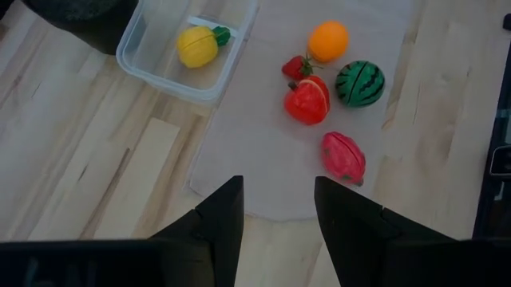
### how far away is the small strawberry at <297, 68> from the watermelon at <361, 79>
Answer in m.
Somewhere around 0.085 m.

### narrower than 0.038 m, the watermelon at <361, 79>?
No.

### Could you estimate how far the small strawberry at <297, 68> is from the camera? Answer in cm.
Depth: 35.5 cm.

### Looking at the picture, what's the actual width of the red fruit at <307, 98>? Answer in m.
My estimate is 0.057 m.

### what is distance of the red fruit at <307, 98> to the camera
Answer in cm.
Somewhere near 32.6 cm.

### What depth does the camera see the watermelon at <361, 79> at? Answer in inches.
12.7 in.

